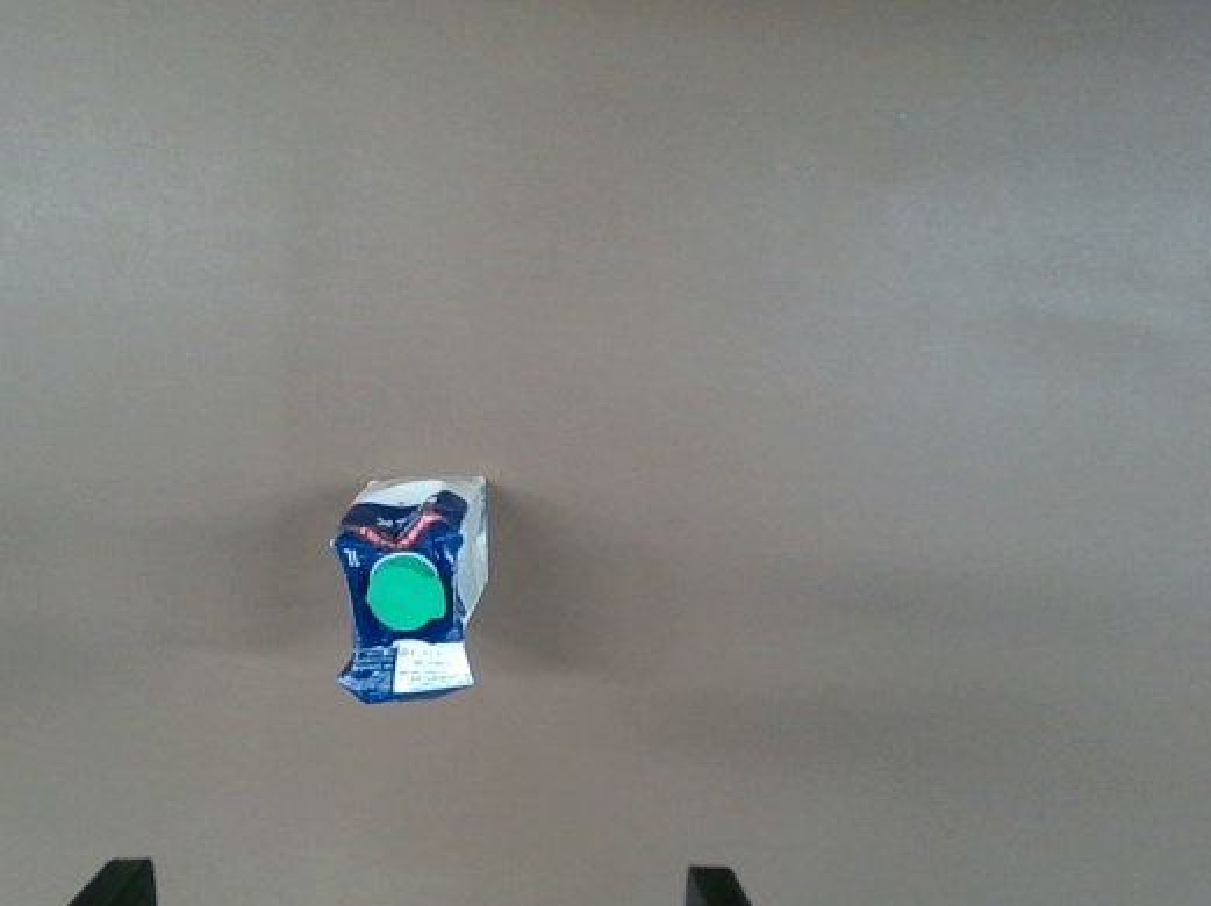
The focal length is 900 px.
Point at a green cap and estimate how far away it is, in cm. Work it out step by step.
Pixel: (403, 593)
Edge pixels: (405, 554), (405, 630)
Size in pixels = 630 - 554 = 76 px
True size: about 3.4 cm
Depth = focal length * true size / size in pixels = 900 * 3.4 / 76 = 40.3 cm
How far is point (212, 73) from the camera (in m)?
0.519
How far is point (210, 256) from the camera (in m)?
0.543
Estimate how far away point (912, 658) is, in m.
0.594
